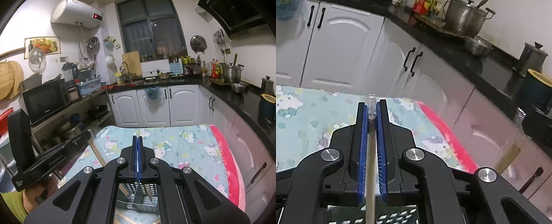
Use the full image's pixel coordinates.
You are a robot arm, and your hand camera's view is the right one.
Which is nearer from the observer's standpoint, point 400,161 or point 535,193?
point 400,161

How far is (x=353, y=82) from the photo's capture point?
1491mm

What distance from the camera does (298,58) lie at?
4.001 feet

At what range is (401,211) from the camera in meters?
0.267

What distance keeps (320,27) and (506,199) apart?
4.323 feet

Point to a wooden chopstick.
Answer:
(371,199)

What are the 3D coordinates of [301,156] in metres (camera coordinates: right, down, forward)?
(-0.206, 0.095, 0.398)

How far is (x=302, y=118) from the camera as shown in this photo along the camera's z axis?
1.586ft

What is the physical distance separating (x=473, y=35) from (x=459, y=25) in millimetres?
100

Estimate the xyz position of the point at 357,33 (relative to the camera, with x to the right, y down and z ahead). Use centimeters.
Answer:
(-33.2, -46.1, 128.1)

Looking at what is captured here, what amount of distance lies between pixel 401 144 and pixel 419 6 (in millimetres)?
1584

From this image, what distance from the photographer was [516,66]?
102.4 cm

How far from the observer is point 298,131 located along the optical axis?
17.51 inches

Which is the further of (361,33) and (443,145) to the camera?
(361,33)

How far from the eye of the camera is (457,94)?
32.57 inches

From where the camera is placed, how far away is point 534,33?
108.3 centimetres

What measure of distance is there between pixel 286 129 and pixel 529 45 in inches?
40.52

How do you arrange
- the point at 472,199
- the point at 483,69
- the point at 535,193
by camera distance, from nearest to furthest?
the point at 472,199 → the point at 535,193 → the point at 483,69
